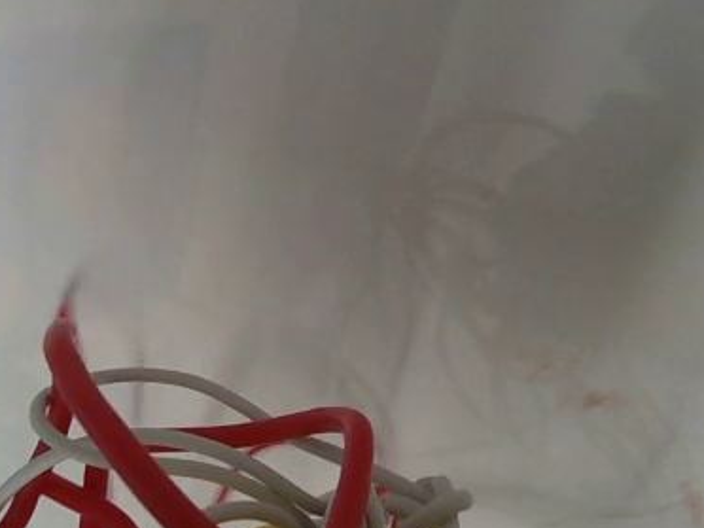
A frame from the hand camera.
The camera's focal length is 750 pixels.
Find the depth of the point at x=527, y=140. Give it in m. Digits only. 0.111
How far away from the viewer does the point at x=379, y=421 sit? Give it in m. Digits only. 0.140
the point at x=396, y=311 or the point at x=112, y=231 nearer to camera point at x=396, y=311
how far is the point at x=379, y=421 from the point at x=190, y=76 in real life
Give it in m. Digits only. 0.072
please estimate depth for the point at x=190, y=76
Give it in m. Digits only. 0.133
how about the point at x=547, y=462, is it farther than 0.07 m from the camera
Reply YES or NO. YES
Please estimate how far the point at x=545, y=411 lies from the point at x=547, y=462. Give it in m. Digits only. 0.010
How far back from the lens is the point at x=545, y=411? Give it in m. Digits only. 0.124
